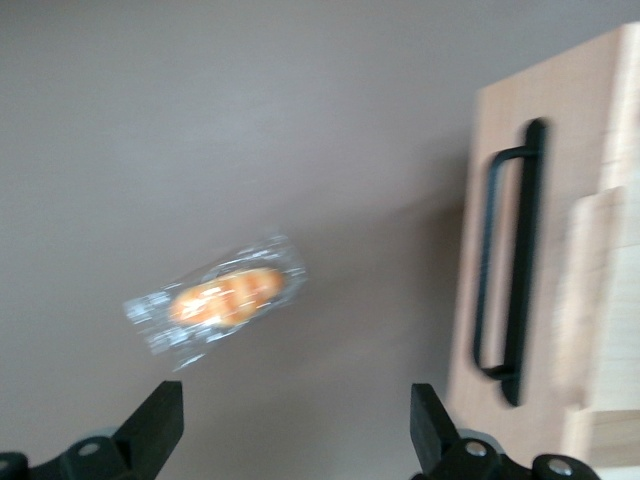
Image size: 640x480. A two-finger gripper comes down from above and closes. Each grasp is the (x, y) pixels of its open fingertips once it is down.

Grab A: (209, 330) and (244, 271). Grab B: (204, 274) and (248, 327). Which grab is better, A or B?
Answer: B

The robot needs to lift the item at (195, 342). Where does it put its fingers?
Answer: [[200, 273], [245, 331]]

